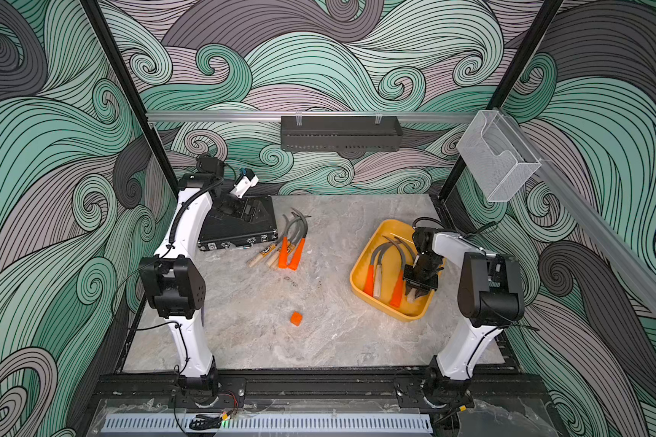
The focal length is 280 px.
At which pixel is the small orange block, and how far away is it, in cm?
(295, 319), 86.0 cm
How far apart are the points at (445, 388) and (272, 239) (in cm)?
68.6
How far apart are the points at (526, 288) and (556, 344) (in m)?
0.158
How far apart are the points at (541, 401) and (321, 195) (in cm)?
96.4
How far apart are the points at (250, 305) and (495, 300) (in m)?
0.677
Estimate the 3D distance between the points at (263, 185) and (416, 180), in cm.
67.9
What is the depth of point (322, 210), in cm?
118.8
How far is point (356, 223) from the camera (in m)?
1.135
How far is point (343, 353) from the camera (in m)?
0.822
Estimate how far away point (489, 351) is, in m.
0.825
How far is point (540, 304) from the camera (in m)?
0.784
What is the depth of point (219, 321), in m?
0.882
